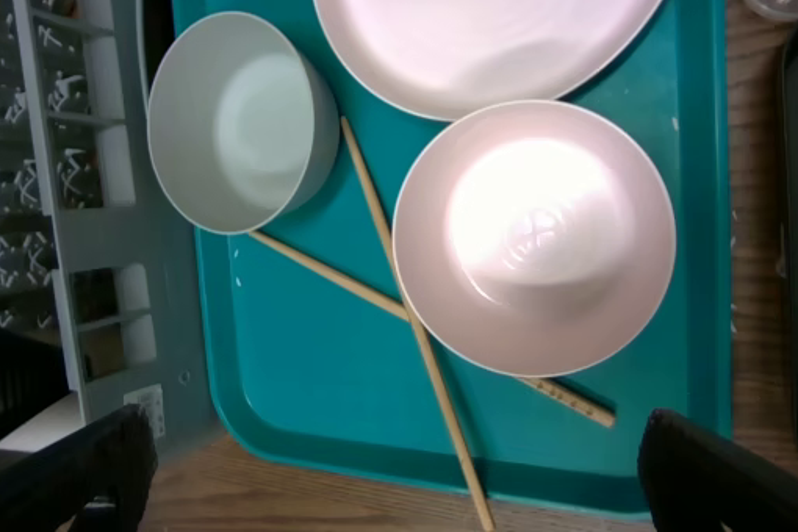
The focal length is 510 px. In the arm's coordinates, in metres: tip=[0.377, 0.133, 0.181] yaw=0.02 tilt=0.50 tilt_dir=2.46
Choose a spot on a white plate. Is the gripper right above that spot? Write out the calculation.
White plate: pixel (459, 39)
Going straight down, the gripper lands at: (532, 282)
Offset right in the image ≈ -0.042 m
Offset up in the image ≈ 0.124 m
Image right, in the arm's axes = (cos(yaw), sin(yaw)) = (cos(0.02), sin(0.02)) = (1.000, 0.020)
Image up, in the arm's axes = (-sin(yaw), cos(yaw)) = (-0.020, 1.000)
Move = offset right · image right + offset up · image up = -0.042 · (1.000, 0.020) + 0.124 · (-0.020, 1.000) = (-0.044, 0.123) m
Target = tip + move = (0.377, 0.133) + (-0.044, 0.123) = (0.333, 0.256) m
Length of the move = √((-0.044)² + 0.123²) = 0.131 m
Lined up (within 0.02 m)? 0.131 ≥ 0.02, so no
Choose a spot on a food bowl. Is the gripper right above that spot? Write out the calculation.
Food bowl: pixel (535, 232)
Going straight down, the gripper lands at: (532, 282)
Offset right in the image ≈ 0.000 m
Offset up in the image ≈ 0.025 m
Image right, in the arm's axes = (cos(yaw), sin(yaw)) = (cos(0.02), sin(0.02)) = (1.000, 0.020)
Image up, in the arm's axes = (-sin(yaw), cos(yaw)) = (-0.020, 1.000)
Move = offset right · image right + offset up · image up = 0.000 · (1.000, 0.020) + 0.025 · (-0.020, 1.000) = (-0.001, 0.025) m
Target = tip + move = (0.377, 0.133) + (-0.001, 0.025) = (0.376, 0.158) m
Length of the move = √((-0.001)² + 0.025²) = 0.025 m
Lined up (within 0.02 m)? 0.025 ≥ 0.02, so no
